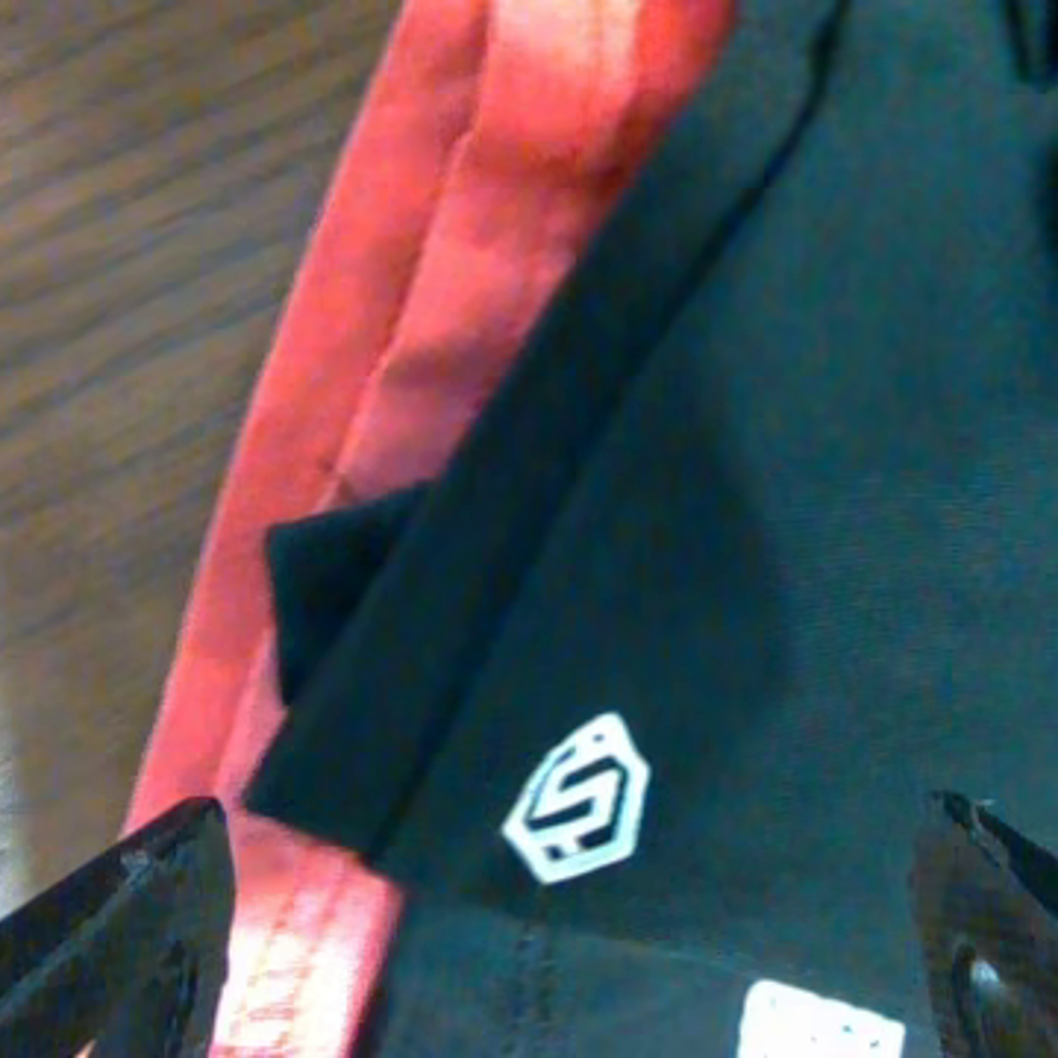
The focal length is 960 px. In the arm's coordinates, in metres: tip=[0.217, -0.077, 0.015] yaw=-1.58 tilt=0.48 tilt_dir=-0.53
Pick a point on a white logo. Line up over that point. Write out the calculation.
White logo: at (571, 824)
Where the gripper would land: (529, 821)
Error right in the image: about 0.005 m
Error up in the image: about -0.001 m
Image right, in the arm's axes = (cos(yaw), sin(yaw)) = (cos(-1.58), sin(-1.58)) = (-0.009, -1.000)
Image up, in the arm's axes = (-sin(yaw), cos(yaw)) = (1.000, -0.009)
Move = error right * image right + error up * image up = 0.005 * (-0.009, -1.000) + (-0.001) * (1.000, -0.009) = (-0.001, -0.005) m
Goal = tip + move = (0.217, -0.077) + (-0.001, -0.005) = (0.216, -0.082) m
Distance to move = sqrt((-0.001)^2 + (-0.005)^2) = 0.005 m
Lined up before the move (within 0.02 m)? 0.005 < 0.02, so yes
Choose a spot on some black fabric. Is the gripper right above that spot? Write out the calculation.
Black fabric: at (977, 489)
Where the gripper would land: (529, 821)
Error right in the image: about 0.061 m
Error up in the image: about 0.040 m
Image right, in the arm's axes = (cos(yaw), sin(yaw)) = (cos(-1.58), sin(-1.58)) = (-0.009, -1.000)
Image up, in the arm's axes = (-sin(yaw), cos(yaw)) = (1.000, -0.009)
Move = error right * image right + error up * image up = 0.061 * (-0.009, -1.000) + 0.040 * (1.000, -0.009) = (0.039, -0.061) m
Goal = tip + move = (0.217, -0.077) + (0.039, -0.061) = (0.256, -0.138) m
Distance to move = sqrt(0.039^2 + (-0.061)^2) = 0.072 m
Lined up (within 0.02 m)? 0.072 >= 0.02, so no
